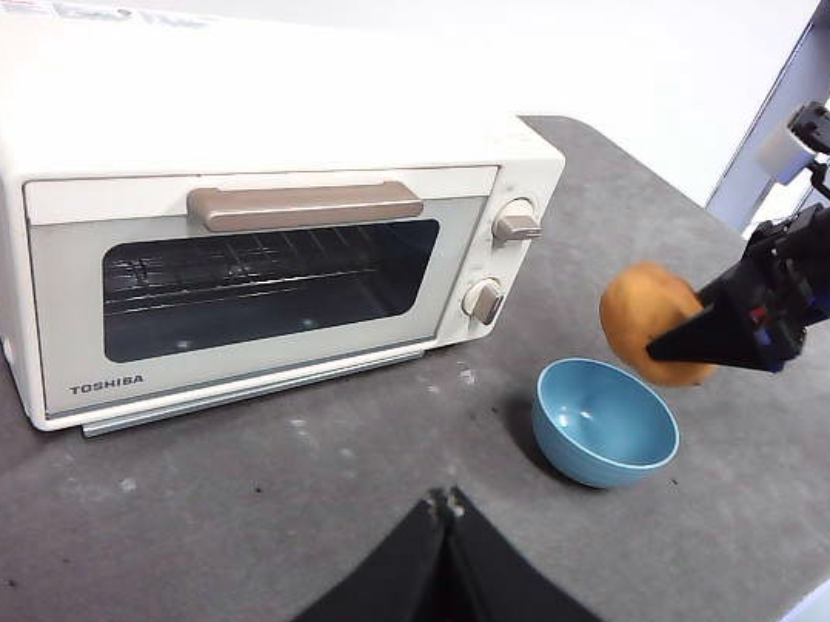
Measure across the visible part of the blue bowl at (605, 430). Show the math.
Physical span: about 11.5 cm
Edge pixels: (536, 393), (669, 460)
Span in pixels = sqrt((669 - 536)^2 + (460 - 393)^2) = 149 px
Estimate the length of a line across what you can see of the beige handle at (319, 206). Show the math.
Physical span: about 13.4 cm
Edge pixels: (188, 210), (421, 203)
Span in pixels = sqrt((421 - 188)^2 + (210 - 203)^2) = 233 px
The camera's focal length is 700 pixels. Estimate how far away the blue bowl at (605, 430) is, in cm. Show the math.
Depth = focal length * physical span / span in pixels = 700 * 11.5 / 149 = 54.0 cm
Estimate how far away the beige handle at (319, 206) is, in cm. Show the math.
Depth = focal length * physical span / span in pixels = 700 * 13.4 / 233 = 40.3 cm
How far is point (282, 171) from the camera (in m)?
0.387
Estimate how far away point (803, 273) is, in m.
0.426
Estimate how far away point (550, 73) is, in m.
1.145
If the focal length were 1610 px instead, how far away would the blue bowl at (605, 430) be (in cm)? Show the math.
Depth = focal length * physical span / span in pixels = 1610 * 11.5 / 149 = 124.3 cm
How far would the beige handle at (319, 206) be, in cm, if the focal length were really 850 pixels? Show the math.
Depth = focal length * physical span / span in pixels = 850 * 13.4 / 233 = 48.9 cm
